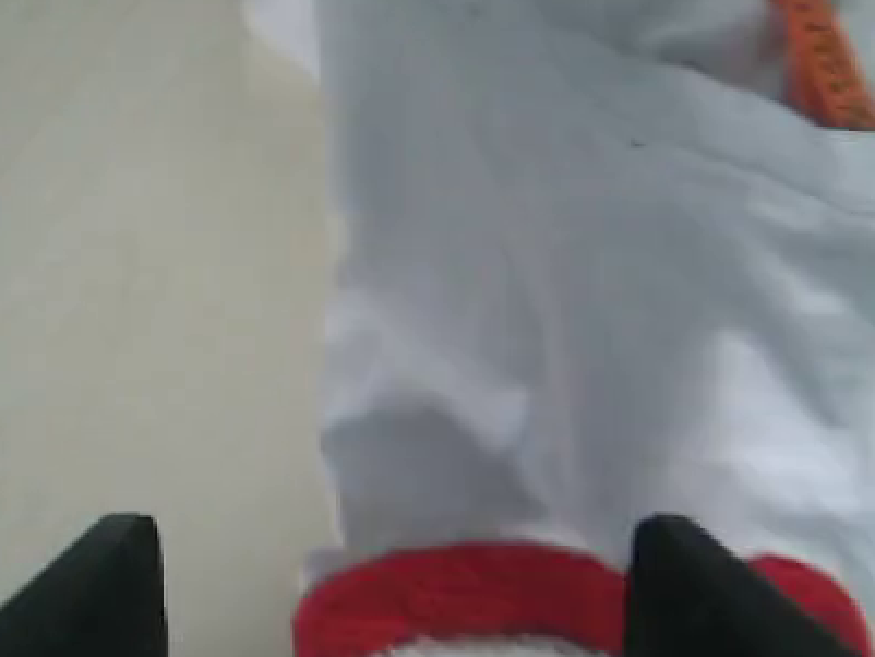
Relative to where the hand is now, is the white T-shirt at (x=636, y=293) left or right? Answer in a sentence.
With the gripper as reference, the white T-shirt sits to the right.
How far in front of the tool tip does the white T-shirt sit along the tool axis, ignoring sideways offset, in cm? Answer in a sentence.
Along where the gripper points, the separation between its tips and the white T-shirt is 10.8 centimetres.
